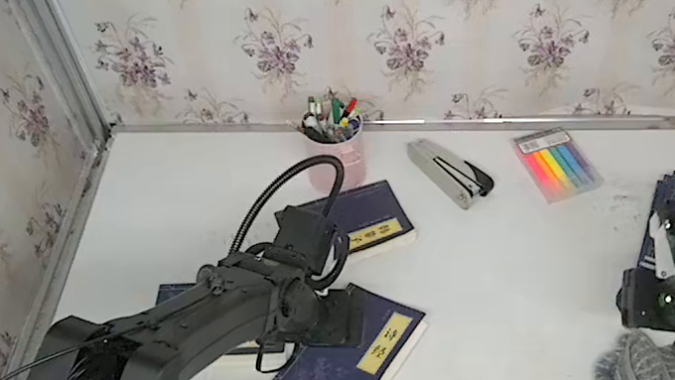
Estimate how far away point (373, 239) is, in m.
1.06
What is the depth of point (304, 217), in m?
0.78
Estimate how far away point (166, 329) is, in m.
0.54
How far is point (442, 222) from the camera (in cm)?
111.0
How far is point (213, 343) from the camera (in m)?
0.59
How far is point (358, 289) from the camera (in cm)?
102.7
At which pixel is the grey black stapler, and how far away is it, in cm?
(462, 189), 112.1 cm
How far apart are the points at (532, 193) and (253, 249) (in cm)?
52.4
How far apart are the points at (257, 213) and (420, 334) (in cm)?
32.1
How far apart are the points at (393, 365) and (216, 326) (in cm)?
38.1
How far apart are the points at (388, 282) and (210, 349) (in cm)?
47.4
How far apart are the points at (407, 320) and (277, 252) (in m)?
0.27
